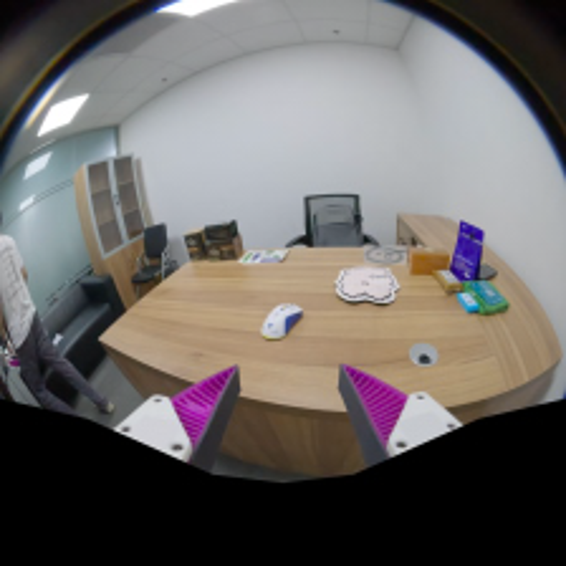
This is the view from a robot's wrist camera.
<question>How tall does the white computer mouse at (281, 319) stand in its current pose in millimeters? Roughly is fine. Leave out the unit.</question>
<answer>34</answer>
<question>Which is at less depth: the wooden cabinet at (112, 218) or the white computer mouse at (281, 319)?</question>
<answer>white computer mouse</answer>
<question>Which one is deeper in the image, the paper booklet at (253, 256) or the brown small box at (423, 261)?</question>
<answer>paper booklet</answer>
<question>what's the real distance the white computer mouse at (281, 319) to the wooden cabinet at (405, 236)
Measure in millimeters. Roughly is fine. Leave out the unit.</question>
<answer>1201</answer>
